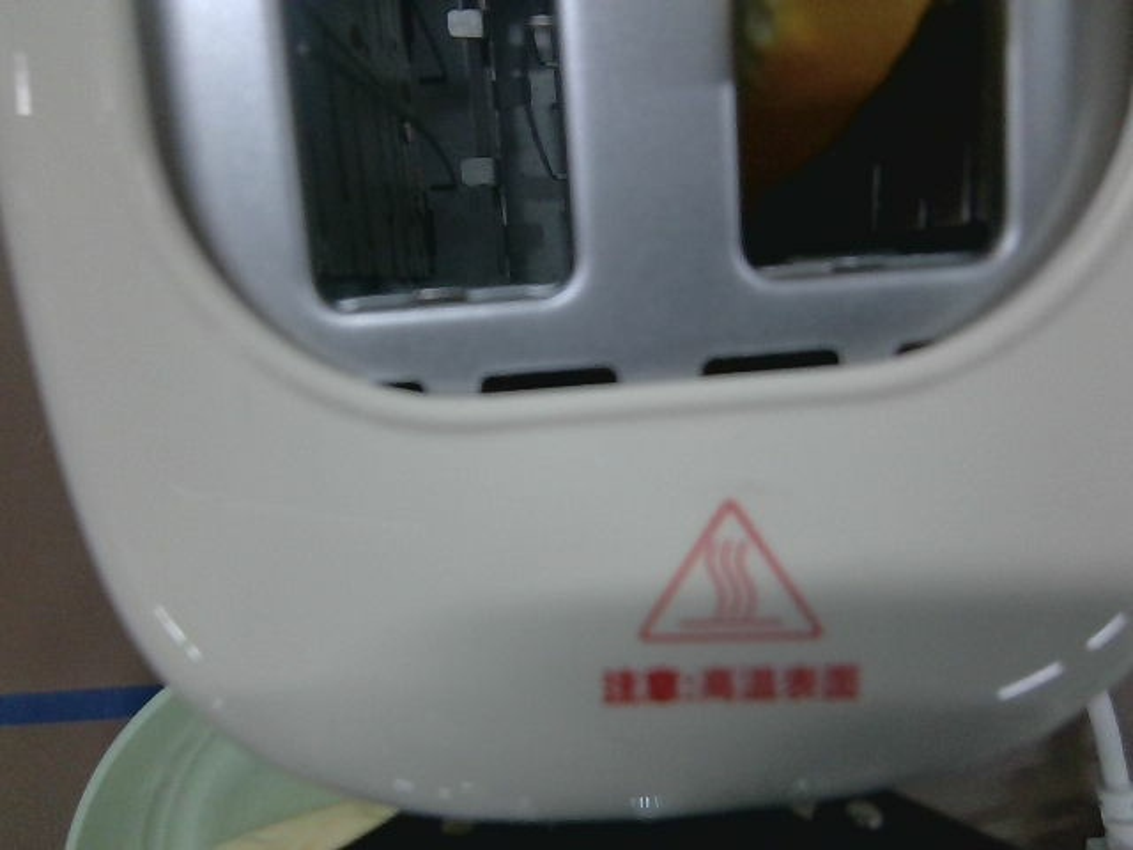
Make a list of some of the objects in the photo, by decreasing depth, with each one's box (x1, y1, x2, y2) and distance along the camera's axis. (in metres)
green plate: [66, 689, 347, 850]; 0.242 m
pale yellow object: [736, 0, 933, 191]; 0.076 m

